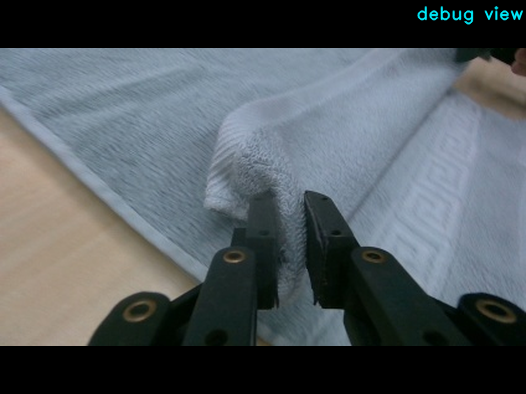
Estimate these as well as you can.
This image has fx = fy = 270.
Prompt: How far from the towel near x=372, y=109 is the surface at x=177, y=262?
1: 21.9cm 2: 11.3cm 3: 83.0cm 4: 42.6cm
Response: 1

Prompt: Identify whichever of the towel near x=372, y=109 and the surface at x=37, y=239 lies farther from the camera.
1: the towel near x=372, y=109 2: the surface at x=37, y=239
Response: 1

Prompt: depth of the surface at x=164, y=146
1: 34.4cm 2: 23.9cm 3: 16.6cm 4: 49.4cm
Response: 3

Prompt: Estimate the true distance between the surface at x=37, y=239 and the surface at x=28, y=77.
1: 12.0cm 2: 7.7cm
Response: 1

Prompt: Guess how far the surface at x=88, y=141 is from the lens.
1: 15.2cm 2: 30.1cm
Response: 1

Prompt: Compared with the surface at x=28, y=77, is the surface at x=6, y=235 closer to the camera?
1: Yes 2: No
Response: 1

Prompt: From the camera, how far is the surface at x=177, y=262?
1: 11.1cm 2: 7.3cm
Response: 1

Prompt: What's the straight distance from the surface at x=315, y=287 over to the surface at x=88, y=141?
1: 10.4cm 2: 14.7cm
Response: 2

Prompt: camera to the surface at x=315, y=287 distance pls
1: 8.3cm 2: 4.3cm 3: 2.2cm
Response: 1

